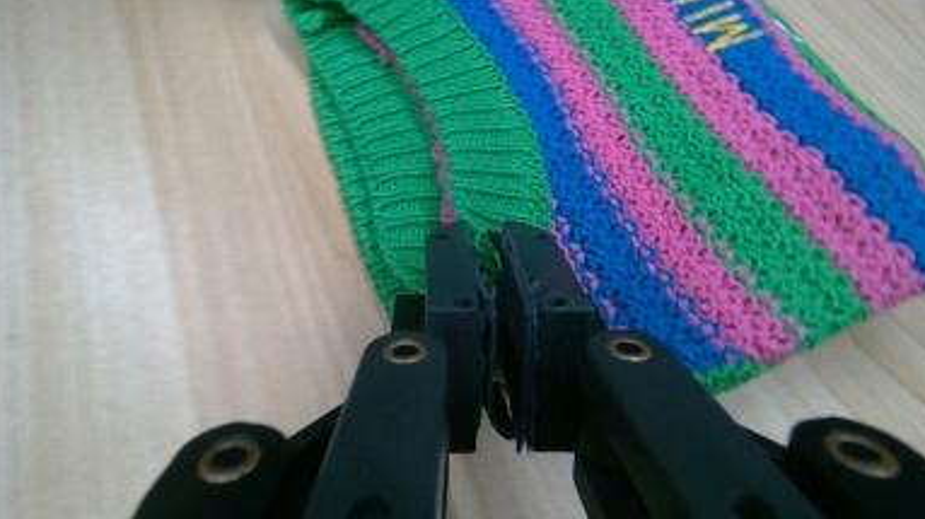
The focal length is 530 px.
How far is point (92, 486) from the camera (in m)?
0.10
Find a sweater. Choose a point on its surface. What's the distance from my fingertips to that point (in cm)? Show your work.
Where the fingertips would meet: pixel (485, 259), depth ≈ 11.2 cm
Sweater: pixel (658, 121), depth ≈ 11.6 cm
Ahead = object depth − fingertip depth = 11.6 − 11.2 = 0.4 cm
Right of the fingertips ≈ 3.9 cm
Down from the fingertips ≈ -3.0 cm
Distance = √(ahead² + right² + down²) = √(0.4² + 3.9² + (-3.0)²) = 4.9 cm
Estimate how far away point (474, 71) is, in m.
0.12
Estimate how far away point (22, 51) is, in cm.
14.1
